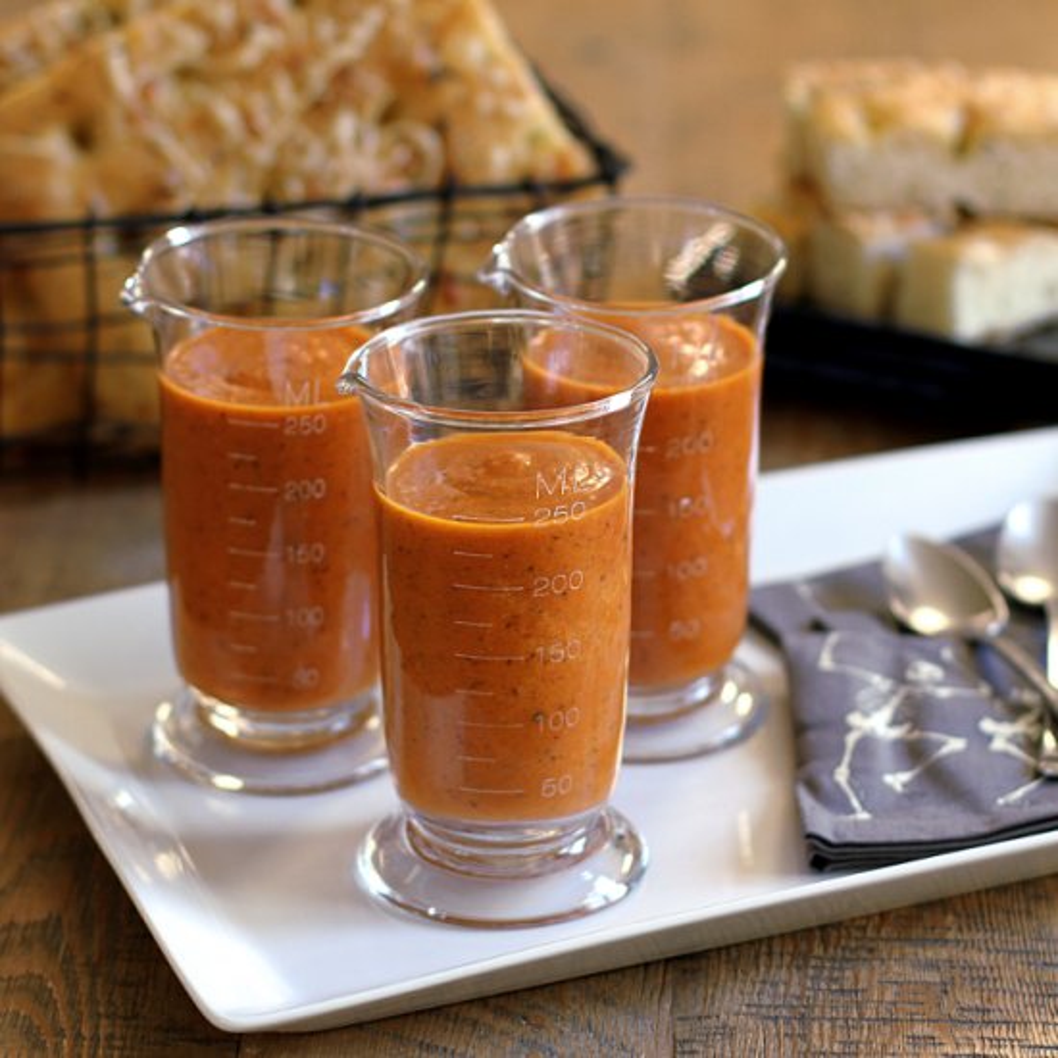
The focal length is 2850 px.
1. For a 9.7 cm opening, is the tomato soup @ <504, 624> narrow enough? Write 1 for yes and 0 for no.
1
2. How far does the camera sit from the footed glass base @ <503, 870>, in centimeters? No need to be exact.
approx. 74 cm
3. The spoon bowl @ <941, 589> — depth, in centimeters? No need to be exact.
approx. 87 cm
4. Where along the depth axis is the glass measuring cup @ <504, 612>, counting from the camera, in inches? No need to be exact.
approx. 27 in
